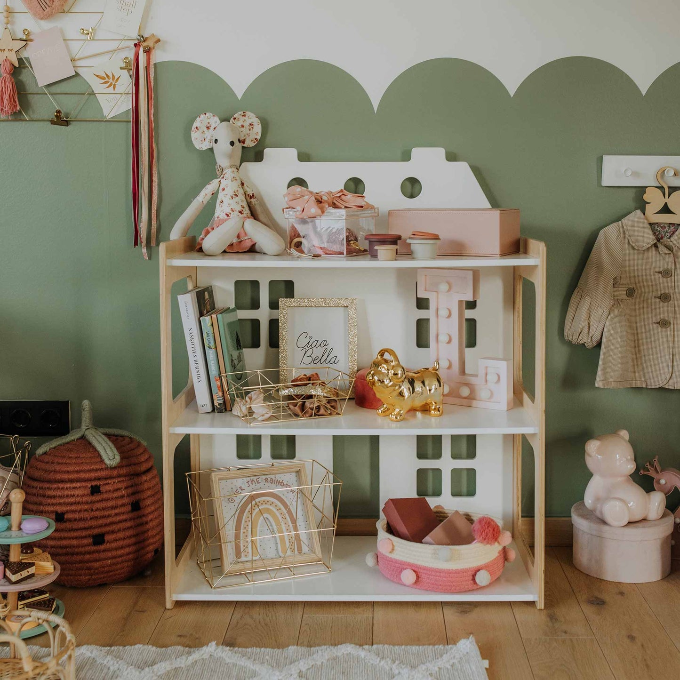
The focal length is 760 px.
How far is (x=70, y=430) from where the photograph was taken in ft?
6.82

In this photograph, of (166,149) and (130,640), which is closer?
(130,640)

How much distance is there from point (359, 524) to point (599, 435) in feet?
2.25

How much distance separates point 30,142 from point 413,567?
56.7 inches

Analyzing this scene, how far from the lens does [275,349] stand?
80.2 inches

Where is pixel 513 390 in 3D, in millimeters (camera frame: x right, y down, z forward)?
(443, 129, 1957)

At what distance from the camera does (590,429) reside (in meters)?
2.06

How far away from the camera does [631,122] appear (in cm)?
194

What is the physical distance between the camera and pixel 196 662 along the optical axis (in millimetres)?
1540

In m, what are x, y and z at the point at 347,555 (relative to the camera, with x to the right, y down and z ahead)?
(0.02, 0.55, 1.97)

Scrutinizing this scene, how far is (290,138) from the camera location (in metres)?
1.96

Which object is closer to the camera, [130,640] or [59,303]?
[130,640]

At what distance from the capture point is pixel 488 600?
5.76 ft

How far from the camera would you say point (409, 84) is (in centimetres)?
193

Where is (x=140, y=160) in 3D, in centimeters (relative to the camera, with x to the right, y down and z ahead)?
(-51, -46, 197)

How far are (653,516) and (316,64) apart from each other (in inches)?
55.7

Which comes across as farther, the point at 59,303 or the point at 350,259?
the point at 59,303

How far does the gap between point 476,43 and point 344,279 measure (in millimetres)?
676

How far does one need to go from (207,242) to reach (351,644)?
0.95 m

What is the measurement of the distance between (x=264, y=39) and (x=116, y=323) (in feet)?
2.73

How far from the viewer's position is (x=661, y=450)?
6.77ft
